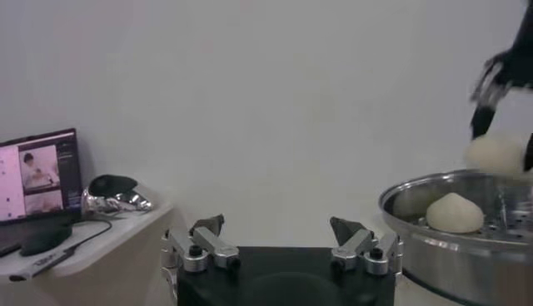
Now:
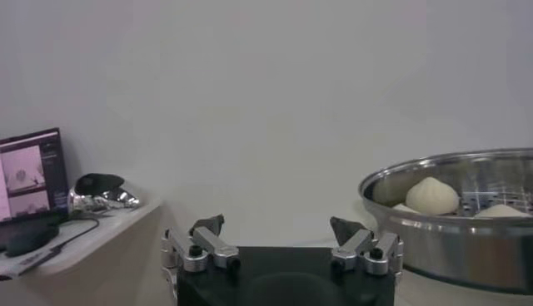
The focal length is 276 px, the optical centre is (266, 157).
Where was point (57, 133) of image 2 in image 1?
[74, 133]
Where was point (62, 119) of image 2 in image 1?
[75, 118]
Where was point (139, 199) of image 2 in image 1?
[151, 203]
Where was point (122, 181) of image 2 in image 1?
[136, 184]
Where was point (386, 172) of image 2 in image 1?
[407, 185]
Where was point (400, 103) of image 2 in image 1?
[419, 114]
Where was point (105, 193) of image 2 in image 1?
[118, 195]
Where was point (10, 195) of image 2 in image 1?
[25, 193]
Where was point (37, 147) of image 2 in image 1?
[53, 147]
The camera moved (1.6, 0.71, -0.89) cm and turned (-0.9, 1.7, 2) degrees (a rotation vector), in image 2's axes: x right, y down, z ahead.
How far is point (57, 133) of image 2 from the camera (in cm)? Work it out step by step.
In image 1: (74, 133)
Lens distortion: small
Corrected for the turn = (74, 133) rotated by (0.9, -1.7, -2) degrees = (61, 135)
Parallax in x = 61 - 57 = 4 px, too small to triangulate
Depth by eye ≈ 72.2 cm
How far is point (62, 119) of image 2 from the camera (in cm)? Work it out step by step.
In image 1: (75, 118)
Lens distortion: small
Corrected for the turn = (75, 118) rotated by (0.9, -1.7, -2) degrees = (61, 120)
Parallax in x = 61 - 62 = -1 px, too small to triangulate
Depth by eye ≈ 75.9 cm
